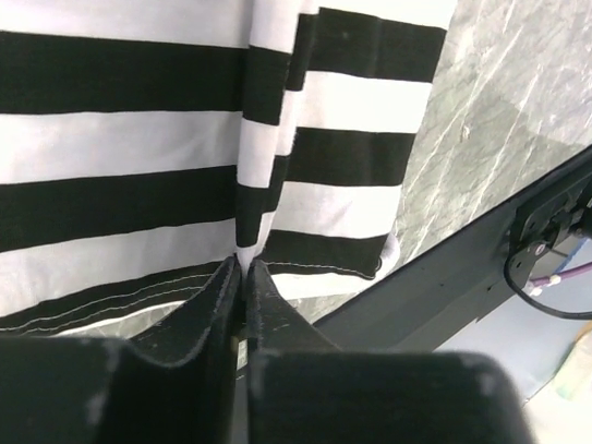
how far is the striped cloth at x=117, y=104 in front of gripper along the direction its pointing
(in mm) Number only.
16
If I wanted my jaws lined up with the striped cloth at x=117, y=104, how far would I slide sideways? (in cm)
left by 3.4
